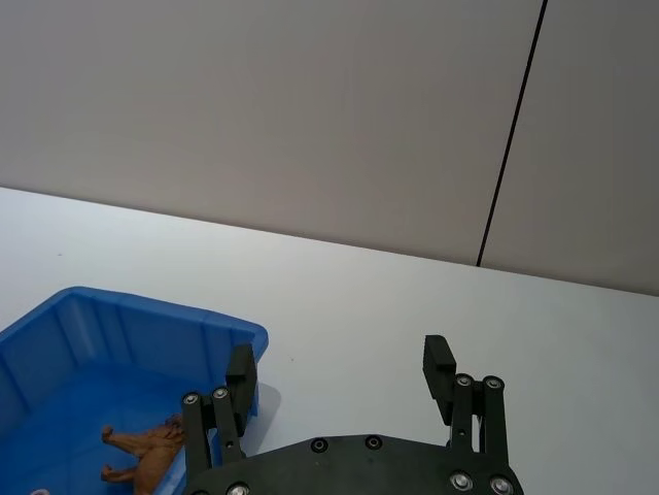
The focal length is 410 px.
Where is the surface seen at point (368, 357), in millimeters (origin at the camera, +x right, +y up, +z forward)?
(37, -100, 371)

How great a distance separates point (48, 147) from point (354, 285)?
49.0cm

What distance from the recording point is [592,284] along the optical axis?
1.583ft

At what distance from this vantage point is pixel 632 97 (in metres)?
0.380

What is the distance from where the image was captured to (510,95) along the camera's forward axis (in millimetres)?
409

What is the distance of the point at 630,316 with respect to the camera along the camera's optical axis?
423mm

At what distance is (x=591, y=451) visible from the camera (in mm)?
296

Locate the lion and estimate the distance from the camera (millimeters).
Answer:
[154,444], 258 millimeters

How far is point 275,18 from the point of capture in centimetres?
43.2

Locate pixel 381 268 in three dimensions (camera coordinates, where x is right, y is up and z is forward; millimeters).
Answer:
(64, -25, 488)

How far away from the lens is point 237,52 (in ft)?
1.492

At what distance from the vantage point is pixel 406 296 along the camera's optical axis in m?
0.446

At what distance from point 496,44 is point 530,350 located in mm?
296

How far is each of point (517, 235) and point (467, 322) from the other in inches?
5.44

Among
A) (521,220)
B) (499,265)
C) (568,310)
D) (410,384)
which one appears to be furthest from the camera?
(499,265)

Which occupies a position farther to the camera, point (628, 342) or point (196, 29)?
point (196, 29)

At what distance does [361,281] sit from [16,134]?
21.47 inches

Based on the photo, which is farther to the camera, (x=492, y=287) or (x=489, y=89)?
(x=492, y=287)
